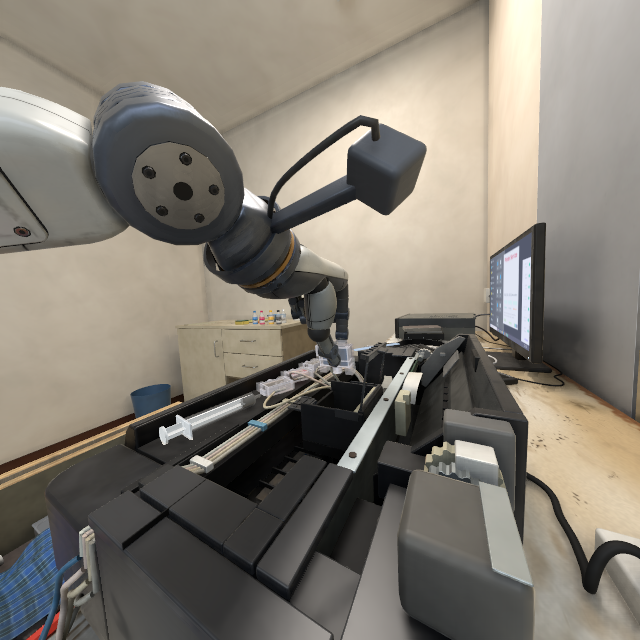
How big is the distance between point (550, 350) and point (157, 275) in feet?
8.650

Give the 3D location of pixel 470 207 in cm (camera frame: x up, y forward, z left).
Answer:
(69.3, 145.6, -92.7)

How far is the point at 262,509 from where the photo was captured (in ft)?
0.395

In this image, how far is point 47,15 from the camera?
4.286ft

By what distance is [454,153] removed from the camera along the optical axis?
1.465 meters

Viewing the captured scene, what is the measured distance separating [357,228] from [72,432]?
2.494 metres

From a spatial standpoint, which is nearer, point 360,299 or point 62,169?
point 62,169

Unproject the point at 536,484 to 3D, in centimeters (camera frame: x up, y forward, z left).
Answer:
(-17.1, 24.5, -22.5)

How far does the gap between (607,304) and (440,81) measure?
1.800 meters

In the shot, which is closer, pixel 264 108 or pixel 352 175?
pixel 352 175

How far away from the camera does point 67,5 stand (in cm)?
126.9

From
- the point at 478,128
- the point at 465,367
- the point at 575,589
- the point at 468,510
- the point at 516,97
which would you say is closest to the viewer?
the point at 468,510

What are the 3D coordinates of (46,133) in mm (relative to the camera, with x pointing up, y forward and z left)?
(63, 80, 92)

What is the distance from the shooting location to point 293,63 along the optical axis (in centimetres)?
164.2

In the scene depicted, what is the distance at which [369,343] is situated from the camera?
1828 millimetres

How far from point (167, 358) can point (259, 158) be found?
6.626 ft

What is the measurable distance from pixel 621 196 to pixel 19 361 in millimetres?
2592

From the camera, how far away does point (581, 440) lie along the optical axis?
1.032 feet

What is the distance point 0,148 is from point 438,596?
197 mm

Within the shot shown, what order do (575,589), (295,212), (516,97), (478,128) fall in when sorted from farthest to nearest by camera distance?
(478,128) > (516,97) > (575,589) > (295,212)

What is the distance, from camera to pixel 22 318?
1.454 meters

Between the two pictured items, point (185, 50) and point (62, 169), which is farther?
point (185, 50)

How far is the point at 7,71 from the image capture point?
141.2 centimetres
